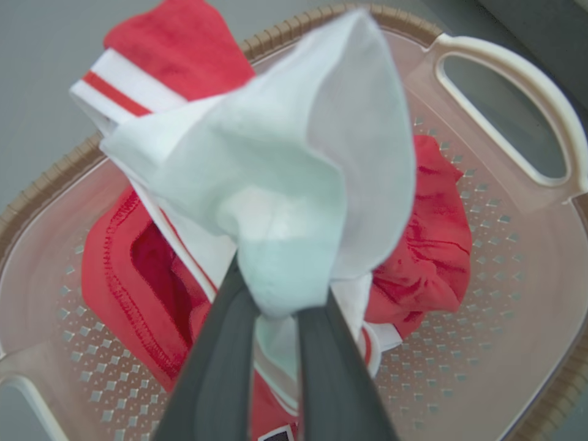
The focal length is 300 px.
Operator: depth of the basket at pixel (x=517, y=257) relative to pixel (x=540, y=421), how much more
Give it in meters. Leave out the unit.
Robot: 0.064
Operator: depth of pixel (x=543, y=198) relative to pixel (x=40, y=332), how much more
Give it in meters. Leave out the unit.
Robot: 0.040
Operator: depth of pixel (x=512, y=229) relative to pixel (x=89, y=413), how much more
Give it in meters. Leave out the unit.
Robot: 0.060
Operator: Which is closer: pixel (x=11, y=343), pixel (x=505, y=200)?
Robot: pixel (x=11, y=343)
